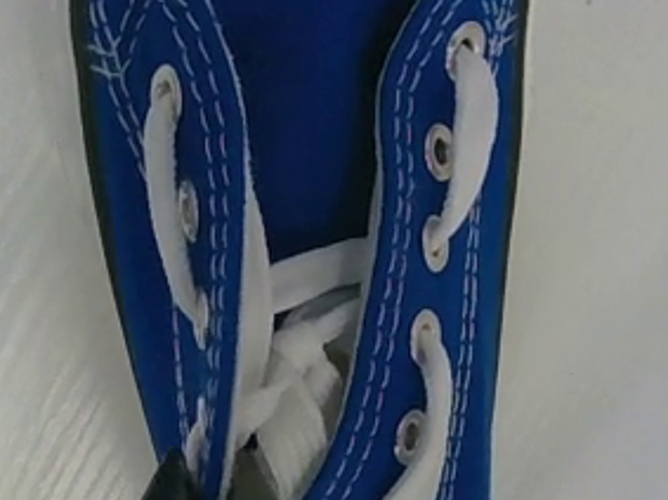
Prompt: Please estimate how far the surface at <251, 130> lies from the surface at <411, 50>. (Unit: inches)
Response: Roughly 1.1 inches in a straight line.

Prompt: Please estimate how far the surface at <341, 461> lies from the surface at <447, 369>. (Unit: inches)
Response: Roughly 1.0 inches in a straight line.

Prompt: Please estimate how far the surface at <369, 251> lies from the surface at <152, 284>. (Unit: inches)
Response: Roughly 1.5 inches in a straight line.

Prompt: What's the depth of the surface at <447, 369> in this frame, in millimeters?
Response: About 163 millimeters from the camera.

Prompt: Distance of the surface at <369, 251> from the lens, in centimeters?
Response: 15.7 centimeters, roughly.

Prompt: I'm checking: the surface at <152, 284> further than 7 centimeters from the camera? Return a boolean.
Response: True

